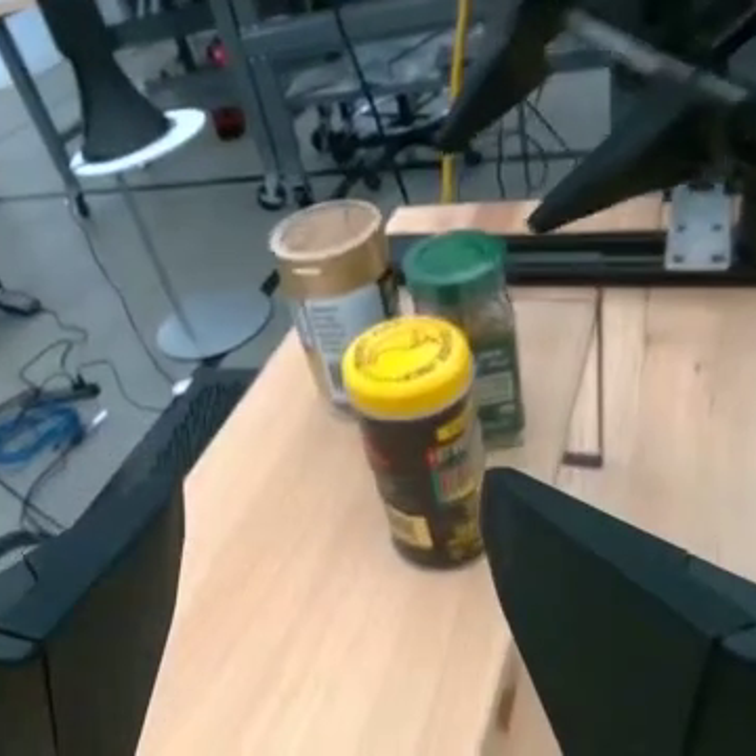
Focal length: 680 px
Query: Please estimate how far the green-lidded jar near (454, 261) lies ahead of the gripper tips along its pointing axis. A rough figure will do.
Result: 20 centimeters
Query: Straight-line distance, gripper fingertips to the yellow-lidded jar near (408, 366)? A rough figure will do.
Result: 15 centimeters
Query: Does the green-lidded jar near (454, 261) appear on the left or right relative to the tool tip?
Result: Right
